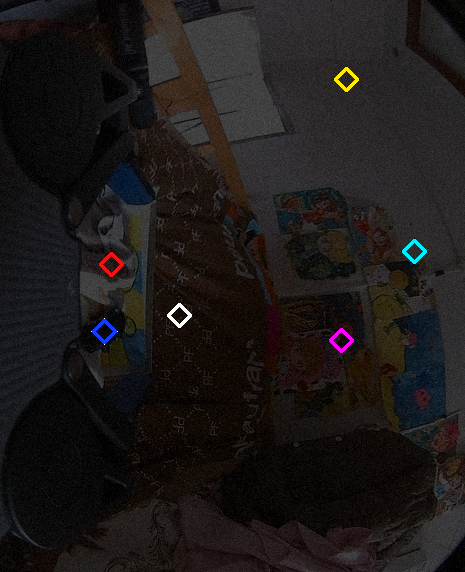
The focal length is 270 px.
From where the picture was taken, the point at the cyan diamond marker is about 1037 mm away.
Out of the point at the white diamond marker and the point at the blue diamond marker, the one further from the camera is the point at the white diamond marker.
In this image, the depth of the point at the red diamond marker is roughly 322 mm.
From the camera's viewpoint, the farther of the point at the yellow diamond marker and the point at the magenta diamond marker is the point at the yellow diamond marker.
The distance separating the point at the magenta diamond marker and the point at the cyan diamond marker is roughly 604 mm.
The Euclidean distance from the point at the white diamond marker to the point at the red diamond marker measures 277 mm.
